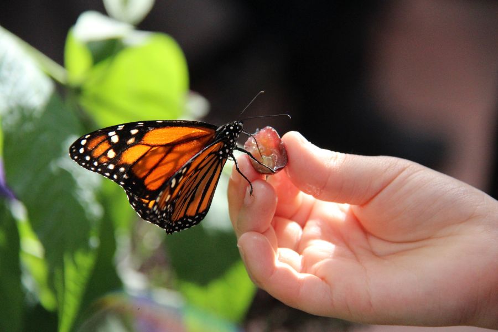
### Where along the depth axis is the red fruit slice at (266, 150), counting from the camera? (Unit: cm)
about 24.4 cm

### What's the camera depth reading for the green leaf at (125, 72)? (Unit: cm)
about 28.7 cm

### Find the depth of the surface at (104, 37). (Unit: cm)
about 25.5 cm

### Tell me the distance between the camera and the monarch butterfly at (162, 166). (Unit: cm)
about 24.1 cm

### Give the depth of the surface at (186, 142) relative to the camera. (Unit: cm)
about 24.4 cm

### From the camera's point of view, is the surface at (255, 199) or the surface at (101, 78) farther away?
the surface at (101, 78)

